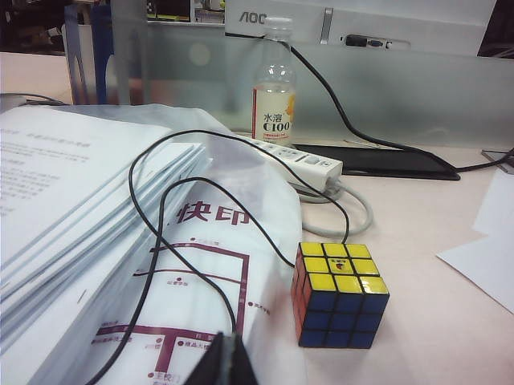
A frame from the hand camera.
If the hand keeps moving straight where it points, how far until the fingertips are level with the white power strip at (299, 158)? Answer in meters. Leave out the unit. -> 0.383
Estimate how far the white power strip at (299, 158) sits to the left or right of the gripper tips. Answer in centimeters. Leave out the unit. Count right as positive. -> 5.3
